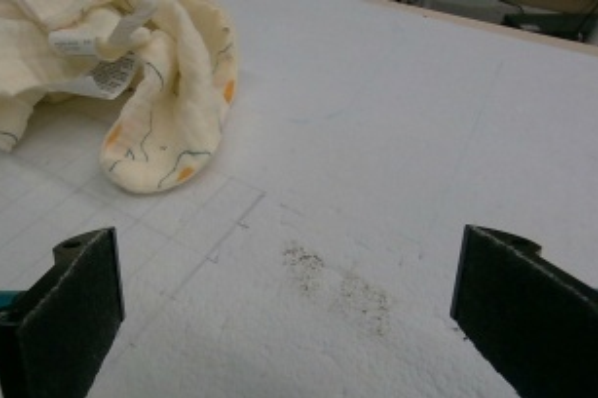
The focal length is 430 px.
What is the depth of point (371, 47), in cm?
31.2
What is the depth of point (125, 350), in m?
0.152
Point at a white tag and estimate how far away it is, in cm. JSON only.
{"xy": [102, 84], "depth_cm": 21.0}
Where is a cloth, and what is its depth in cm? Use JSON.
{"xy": [30, 49], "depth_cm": 21.1}
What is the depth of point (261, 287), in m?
0.170
